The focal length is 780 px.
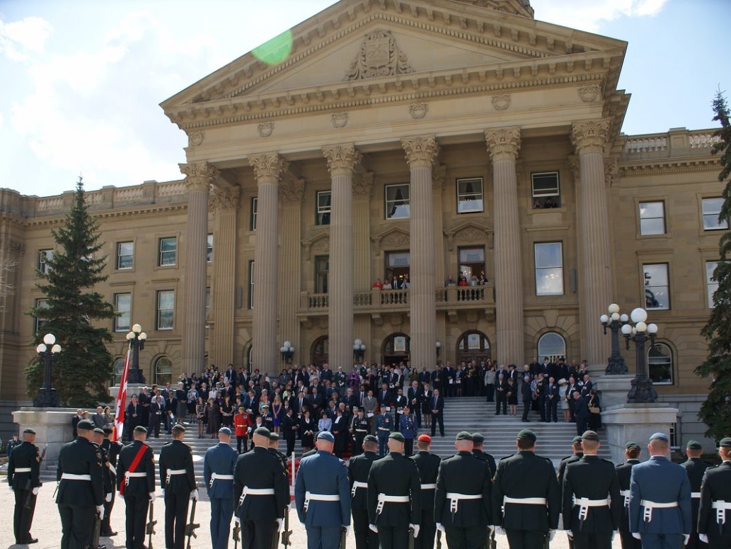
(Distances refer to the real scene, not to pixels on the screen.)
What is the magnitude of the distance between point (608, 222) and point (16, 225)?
38902 millimetres

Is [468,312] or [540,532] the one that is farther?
[468,312]

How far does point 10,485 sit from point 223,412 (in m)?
12.4

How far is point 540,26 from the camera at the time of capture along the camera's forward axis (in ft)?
108

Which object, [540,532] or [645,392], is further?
[645,392]

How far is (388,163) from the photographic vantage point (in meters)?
38.9

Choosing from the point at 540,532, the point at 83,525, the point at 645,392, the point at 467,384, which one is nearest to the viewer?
the point at 540,532

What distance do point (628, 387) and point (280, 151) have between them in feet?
62.6

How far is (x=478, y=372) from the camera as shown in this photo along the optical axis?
31171 mm

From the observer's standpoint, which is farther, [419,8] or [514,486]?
[419,8]

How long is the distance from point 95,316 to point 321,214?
13.1 metres

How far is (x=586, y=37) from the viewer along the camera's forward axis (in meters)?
32.3

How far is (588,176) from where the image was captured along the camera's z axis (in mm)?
32151

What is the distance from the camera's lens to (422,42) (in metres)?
35.3

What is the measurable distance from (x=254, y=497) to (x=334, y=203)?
83.1 feet

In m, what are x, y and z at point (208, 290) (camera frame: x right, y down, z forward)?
(-9.47, 0.98, 47.07)

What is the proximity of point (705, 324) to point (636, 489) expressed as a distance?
30574mm

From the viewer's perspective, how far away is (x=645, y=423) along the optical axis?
65.8 feet

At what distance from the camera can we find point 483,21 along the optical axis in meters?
33.7

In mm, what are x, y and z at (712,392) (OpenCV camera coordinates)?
(11743, 4002, 26264)

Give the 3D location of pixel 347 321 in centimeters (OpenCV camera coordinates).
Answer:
(-80, 206, 3379)

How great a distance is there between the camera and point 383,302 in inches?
1455

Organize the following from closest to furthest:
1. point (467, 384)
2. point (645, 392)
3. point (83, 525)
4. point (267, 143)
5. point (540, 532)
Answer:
point (540, 532)
point (83, 525)
point (645, 392)
point (467, 384)
point (267, 143)
